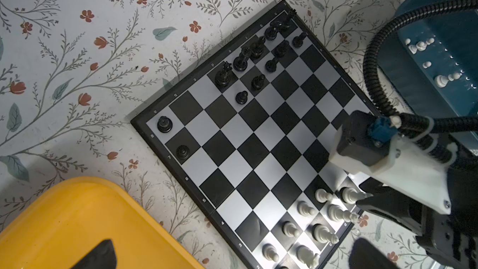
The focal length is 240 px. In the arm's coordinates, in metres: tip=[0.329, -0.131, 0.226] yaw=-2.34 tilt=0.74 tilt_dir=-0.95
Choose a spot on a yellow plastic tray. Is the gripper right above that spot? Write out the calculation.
Yellow plastic tray: pixel (46, 235)
Spot straight below the gripper: (202, 206)
Offset right in the picture ≈ -0.165 m
Offset up in the picture ≈ -0.025 m
Picture right, in the arm's axes = (cos(yaw), sin(yaw)) = (cos(-2.34), sin(-2.34)) = (-0.696, -0.718)
Picture up, in the arm's axes = (-sin(yaw), cos(yaw)) = (0.718, -0.696)
Move = offset right · picture right + offset up · picture up = -0.165 · (-0.696, -0.718) + (-0.025) · (0.718, -0.696) = (0.097, 0.136) m
New position = tip + move = (0.329, -0.131) + (0.097, 0.136) = (0.426, 0.005) m
Distance to move = √(0.097² + 0.136²) = 0.167 m
Lined up (within 0.02 m)? 0.167 ≥ 0.02, so no
